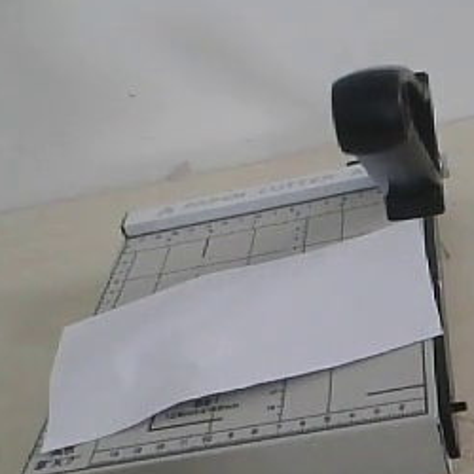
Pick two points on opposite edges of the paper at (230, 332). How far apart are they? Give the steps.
Real size ≈ 18.3 cm
Opposite edges: (51, 387), (429, 273)
Size in pixels = √((429 − 51)² + (387 − 273)²) = 395 px
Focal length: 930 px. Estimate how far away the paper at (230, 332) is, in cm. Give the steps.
Depth = focal length × real size / size in pixels = 930 × 18.3 / 395 = 43.1 cm
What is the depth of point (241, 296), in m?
0.46
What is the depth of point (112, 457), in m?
0.38
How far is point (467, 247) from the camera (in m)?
0.52
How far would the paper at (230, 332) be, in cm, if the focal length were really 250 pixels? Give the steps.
Depth = focal length × real size / size in pixels = 250 × 18.3 / 395 = 11.6 cm
